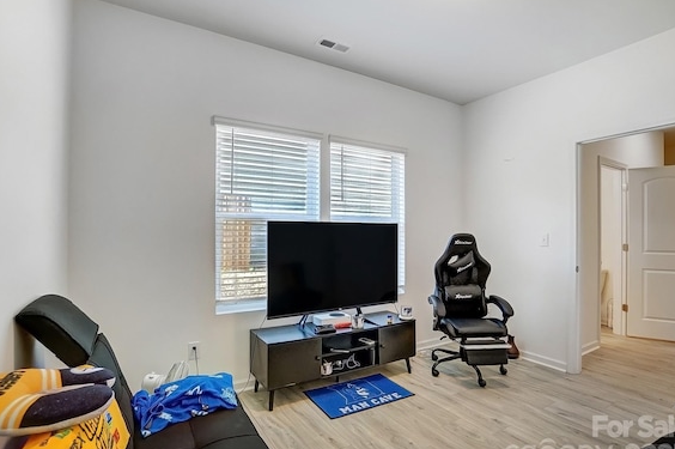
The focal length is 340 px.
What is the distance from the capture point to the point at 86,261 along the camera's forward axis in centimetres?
229

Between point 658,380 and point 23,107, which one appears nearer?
point 23,107

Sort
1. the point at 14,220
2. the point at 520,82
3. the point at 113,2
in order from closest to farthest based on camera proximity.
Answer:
the point at 14,220 < the point at 113,2 < the point at 520,82

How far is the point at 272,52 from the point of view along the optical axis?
9.99 ft

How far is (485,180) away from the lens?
4169 millimetres

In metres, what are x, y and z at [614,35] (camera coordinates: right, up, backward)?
(2.27, 1.55, -2.86)

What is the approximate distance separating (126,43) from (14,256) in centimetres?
190

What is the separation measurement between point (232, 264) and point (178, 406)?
1.27 metres

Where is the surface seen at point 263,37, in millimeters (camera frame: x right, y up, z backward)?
(-617, 1554, -2864)

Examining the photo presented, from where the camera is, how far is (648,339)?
4.37 meters

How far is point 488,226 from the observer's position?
412 cm

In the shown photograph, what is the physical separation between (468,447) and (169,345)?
218 cm

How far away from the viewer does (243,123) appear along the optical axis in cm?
285

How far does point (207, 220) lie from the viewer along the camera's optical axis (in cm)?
271

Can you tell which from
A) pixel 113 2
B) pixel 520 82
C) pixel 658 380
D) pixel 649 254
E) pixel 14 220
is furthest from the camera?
pixel 649 254

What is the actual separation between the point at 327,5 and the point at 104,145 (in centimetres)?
185

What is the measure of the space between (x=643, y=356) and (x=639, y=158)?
2646 mm

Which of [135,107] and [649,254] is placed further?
[649,254]

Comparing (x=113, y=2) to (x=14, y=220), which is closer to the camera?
(x=14, y=220)

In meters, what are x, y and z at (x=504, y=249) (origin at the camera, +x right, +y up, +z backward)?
(1.92, -0.29, -3.95)

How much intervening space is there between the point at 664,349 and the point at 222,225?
16.8 feet

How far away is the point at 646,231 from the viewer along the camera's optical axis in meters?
4.46

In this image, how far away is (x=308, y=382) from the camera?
285 centimetres
